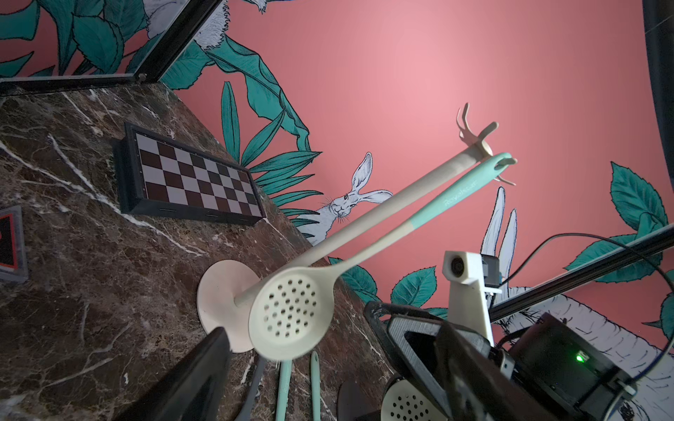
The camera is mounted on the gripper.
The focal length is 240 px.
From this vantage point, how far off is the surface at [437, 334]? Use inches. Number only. 3.8
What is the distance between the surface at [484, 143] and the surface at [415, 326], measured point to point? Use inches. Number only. 7.2
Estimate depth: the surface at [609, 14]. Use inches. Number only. 20.2
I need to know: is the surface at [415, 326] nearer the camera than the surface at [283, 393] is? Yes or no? Yes.
